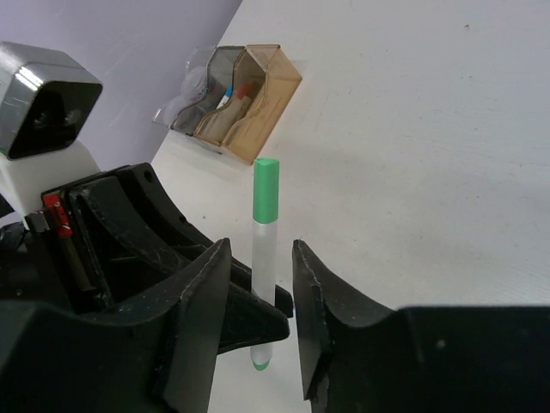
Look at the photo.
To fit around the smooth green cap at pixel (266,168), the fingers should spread 1 cm.
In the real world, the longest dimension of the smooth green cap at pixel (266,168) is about 3 cm.
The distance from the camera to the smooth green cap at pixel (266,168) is 16 cm.
